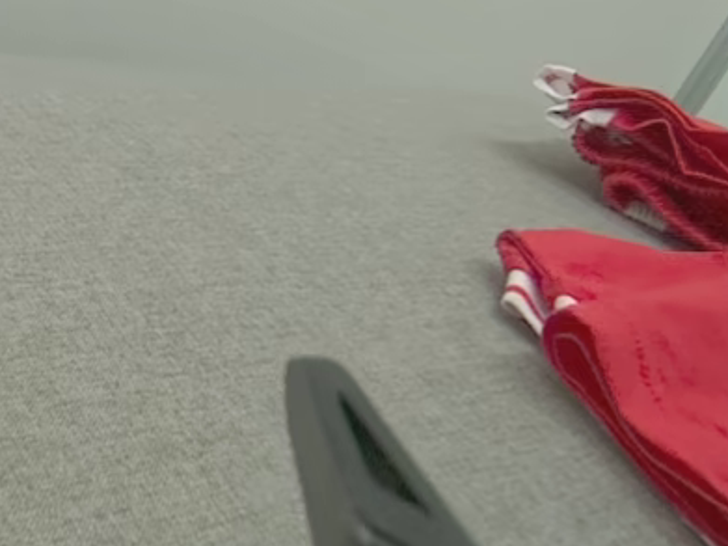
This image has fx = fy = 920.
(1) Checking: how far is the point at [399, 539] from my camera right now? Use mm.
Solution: 81
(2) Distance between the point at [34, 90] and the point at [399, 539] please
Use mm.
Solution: 284
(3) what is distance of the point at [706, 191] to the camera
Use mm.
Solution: 428
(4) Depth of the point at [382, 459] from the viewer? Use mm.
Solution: 92
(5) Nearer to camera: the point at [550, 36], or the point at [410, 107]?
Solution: point at [410, 107]
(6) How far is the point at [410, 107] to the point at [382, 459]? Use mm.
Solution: 413
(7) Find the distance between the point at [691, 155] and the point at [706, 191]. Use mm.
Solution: 16
